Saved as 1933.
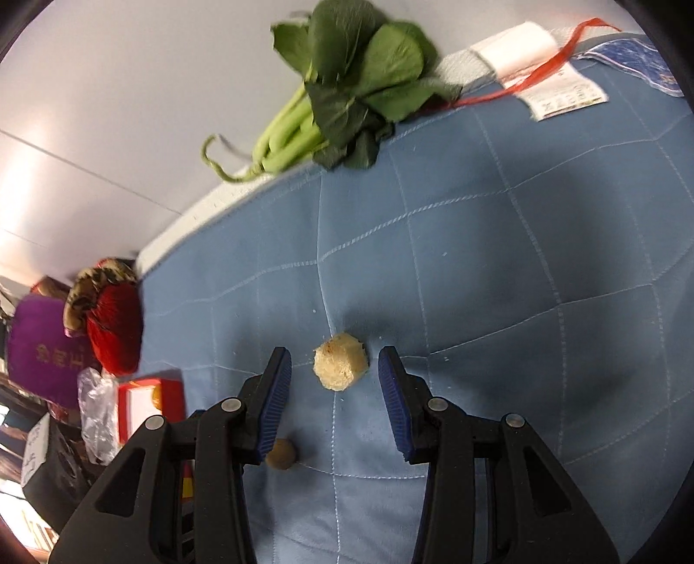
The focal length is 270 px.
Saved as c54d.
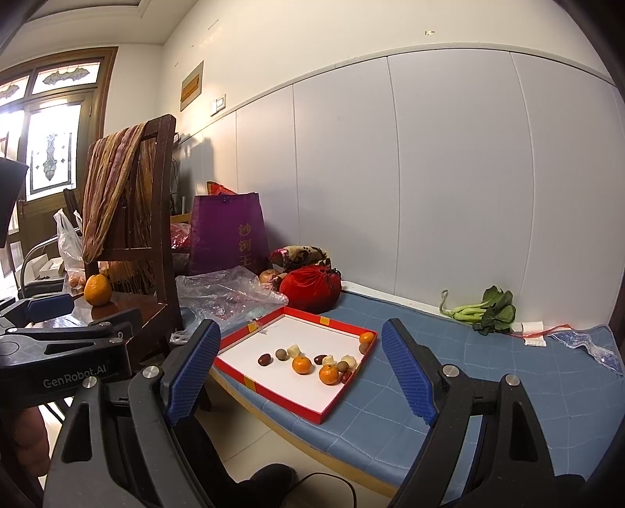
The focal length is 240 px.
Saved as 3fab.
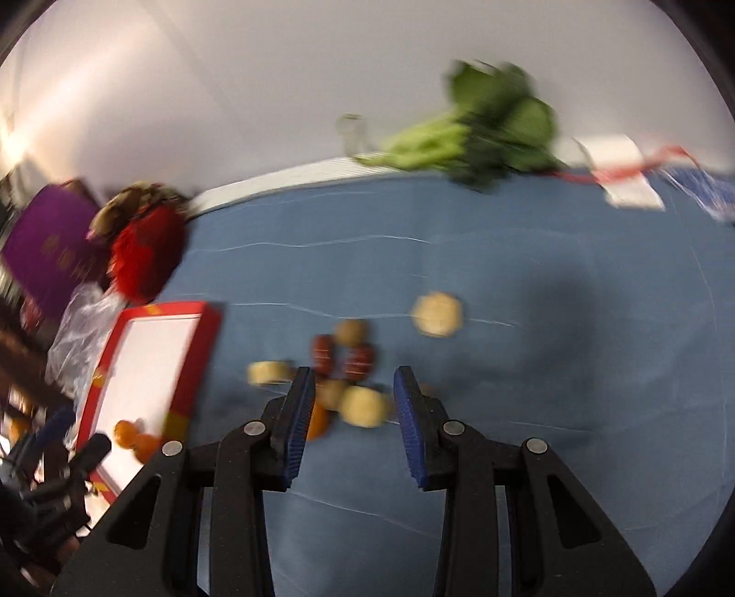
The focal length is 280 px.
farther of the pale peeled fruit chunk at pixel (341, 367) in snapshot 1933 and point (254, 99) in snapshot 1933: point (254, 99) in snapshot 1933
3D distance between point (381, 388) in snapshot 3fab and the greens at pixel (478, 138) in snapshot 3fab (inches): 8.6
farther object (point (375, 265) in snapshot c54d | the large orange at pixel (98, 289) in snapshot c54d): point (375, 265) in snapshot c54d
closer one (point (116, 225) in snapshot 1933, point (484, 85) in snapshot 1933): point (484, 85) in snapshot 1933
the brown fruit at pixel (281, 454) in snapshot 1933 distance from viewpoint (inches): 6.0
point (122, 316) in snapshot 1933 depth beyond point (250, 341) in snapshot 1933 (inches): 5.3
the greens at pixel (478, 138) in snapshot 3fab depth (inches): 7.8
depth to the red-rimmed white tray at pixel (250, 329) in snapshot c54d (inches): 21.0
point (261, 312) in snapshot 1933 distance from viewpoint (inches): 7.9
